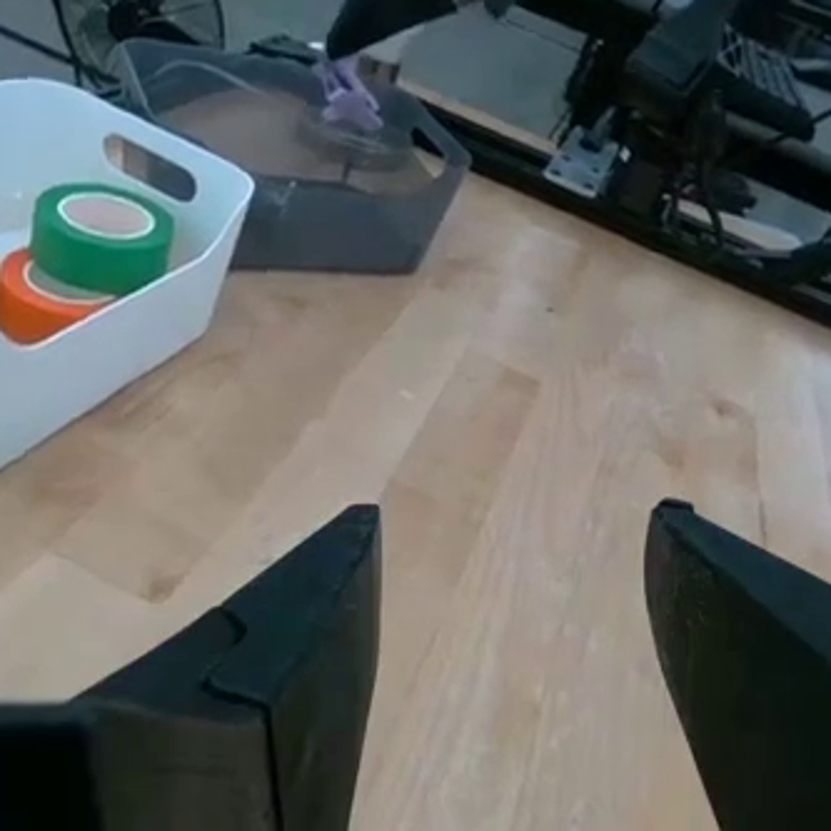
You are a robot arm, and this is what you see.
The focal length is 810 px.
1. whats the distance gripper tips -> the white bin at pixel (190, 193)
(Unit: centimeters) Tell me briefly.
33.4 centimeters from the fingertips.
